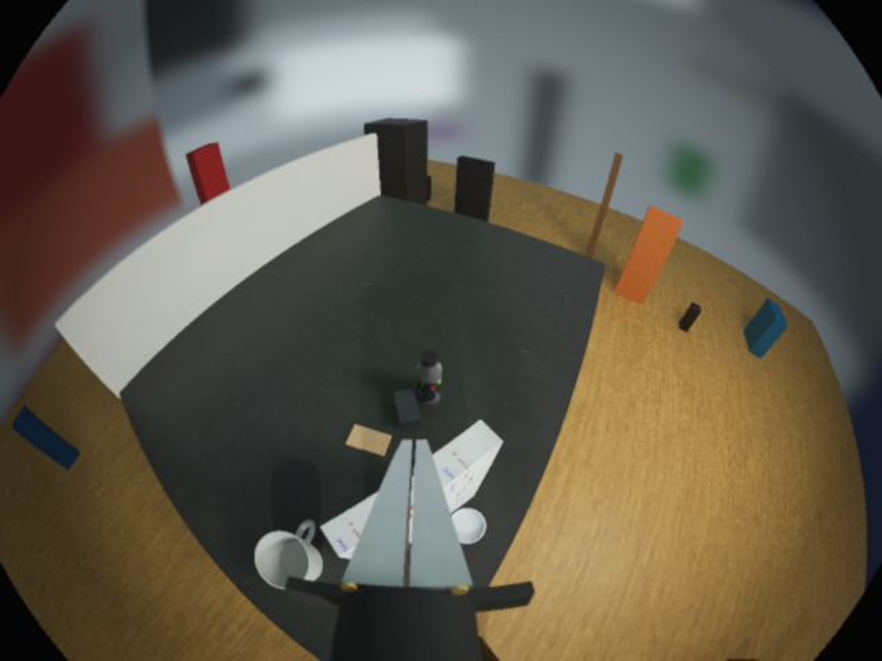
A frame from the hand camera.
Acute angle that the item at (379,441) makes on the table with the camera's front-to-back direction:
77°
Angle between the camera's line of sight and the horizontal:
47°
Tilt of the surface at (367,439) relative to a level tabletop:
0°
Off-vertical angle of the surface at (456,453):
90°
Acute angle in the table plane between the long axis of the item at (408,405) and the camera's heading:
17°
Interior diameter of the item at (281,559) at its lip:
89 mm
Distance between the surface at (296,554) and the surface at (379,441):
263 mm
